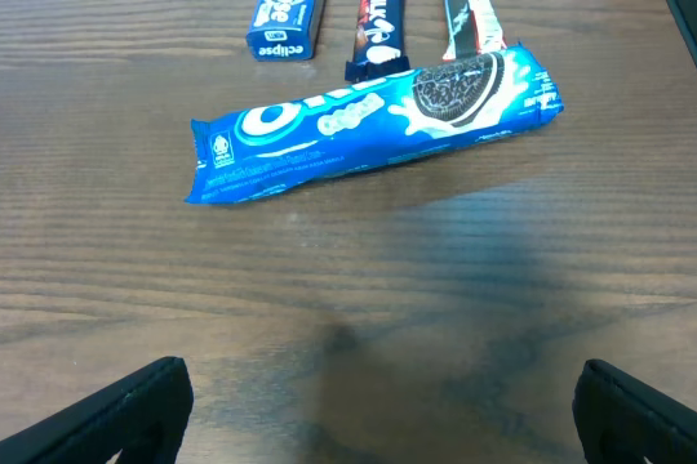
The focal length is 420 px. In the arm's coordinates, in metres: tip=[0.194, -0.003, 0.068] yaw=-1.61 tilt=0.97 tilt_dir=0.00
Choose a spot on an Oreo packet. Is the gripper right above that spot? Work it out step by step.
Oreo packet: at (408, 115)
Where the gripper would land: (388, 417)
Error right in the image ≈ 0.011 m
Error up in the image ≈ 0.125 m
Image right, in the arm's axes = (cos(yaw), sin(yaw)) = (cos(-1.61), sin(-1.61)) = (-0.039, -0.999)
Image up, in the arm's axes = (-sin(yaw), cos(yaw)) = (0.999, -0.039)
Move = error right × image right + error up × image up = 0.011 × (-0.039, -0.999) + 0.125 × (0.999, -0.039) = (0.124, -0.016) m
New position = tip + move = (0.194, -0.003) + (0.124, -0.016) = (0.318, -0.019) m
Distance to move = √(0.124² + (-0.016)²) = 0.125 m
Lined up (within 0.02 m)? 0.125 ≥ 0.02, so no
